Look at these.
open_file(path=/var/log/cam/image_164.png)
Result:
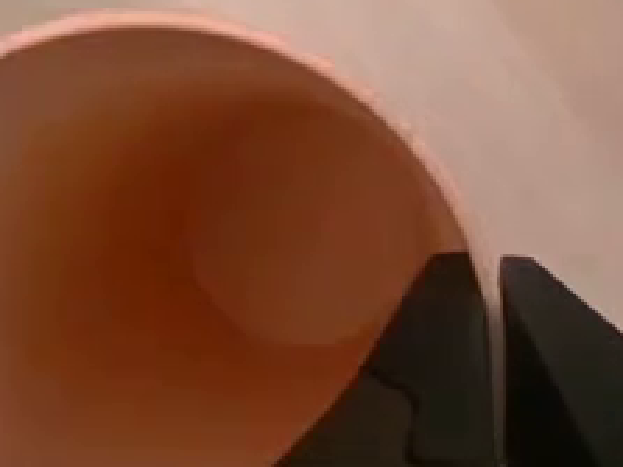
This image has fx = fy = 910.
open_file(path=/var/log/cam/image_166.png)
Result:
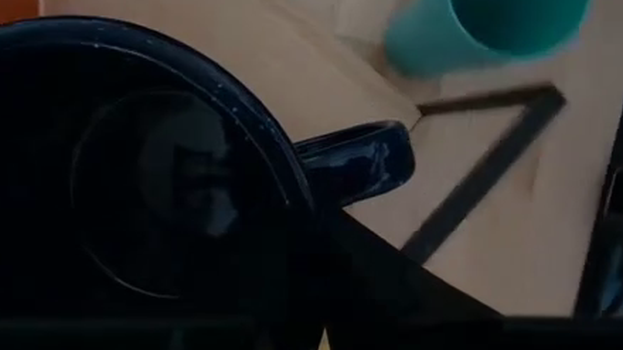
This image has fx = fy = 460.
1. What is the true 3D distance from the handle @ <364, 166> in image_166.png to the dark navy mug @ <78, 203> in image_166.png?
94 mm
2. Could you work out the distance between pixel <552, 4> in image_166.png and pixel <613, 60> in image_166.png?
171 mm
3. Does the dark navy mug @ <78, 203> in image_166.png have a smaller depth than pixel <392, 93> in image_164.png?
yes
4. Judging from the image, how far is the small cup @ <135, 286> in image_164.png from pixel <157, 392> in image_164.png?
20 mm
